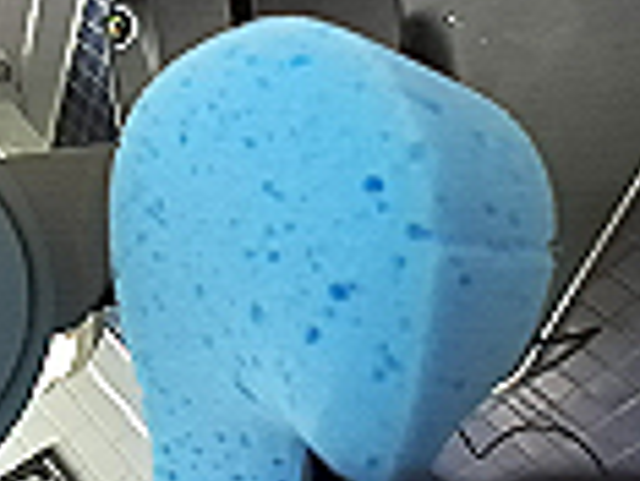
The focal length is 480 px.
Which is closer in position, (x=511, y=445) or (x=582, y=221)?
(x=582, y=221)

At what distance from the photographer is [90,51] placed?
104.6 cm

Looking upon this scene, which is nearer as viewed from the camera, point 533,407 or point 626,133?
point 626,133

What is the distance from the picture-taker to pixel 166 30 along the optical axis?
59.1cm

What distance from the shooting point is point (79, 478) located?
106.2 centimetres

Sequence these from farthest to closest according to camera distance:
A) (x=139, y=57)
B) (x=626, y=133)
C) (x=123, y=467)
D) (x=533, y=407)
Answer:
(x=123, y=467) → (x=533, y=407) → (x=139, y=57) → (x=626, y=133)

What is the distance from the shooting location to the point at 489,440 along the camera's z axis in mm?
823

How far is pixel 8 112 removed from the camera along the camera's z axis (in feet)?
3.249

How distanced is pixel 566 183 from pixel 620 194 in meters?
0.038

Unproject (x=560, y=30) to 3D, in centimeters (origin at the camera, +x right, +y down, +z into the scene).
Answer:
(18.5, -16.3, 39.5)

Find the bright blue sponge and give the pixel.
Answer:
(325, 248)

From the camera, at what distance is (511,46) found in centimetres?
41.2

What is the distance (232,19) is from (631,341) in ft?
2.256

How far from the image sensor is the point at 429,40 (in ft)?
1.449

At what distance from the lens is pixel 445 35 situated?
1.421 ft

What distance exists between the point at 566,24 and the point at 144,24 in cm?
47.8

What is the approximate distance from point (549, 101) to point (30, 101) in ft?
3.740

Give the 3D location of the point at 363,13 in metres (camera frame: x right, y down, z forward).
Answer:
(0.043, -0.231, 0.498)
